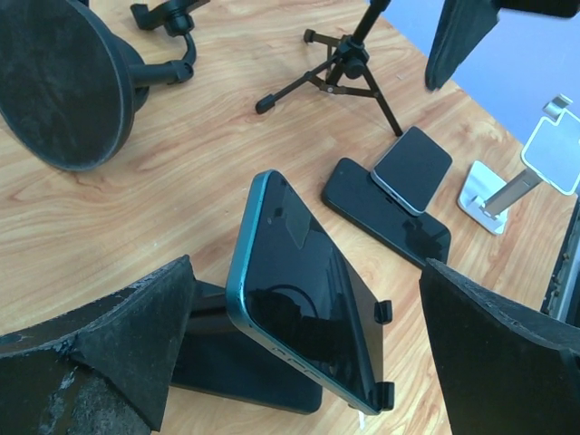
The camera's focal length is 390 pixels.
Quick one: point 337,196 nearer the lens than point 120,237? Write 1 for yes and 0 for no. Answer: 0
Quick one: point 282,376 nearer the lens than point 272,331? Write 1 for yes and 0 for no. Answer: 0
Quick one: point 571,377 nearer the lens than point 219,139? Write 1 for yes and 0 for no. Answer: 1
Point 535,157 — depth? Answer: About 37.6 centimetres
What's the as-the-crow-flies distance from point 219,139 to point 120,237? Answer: About 13.7 centimetres
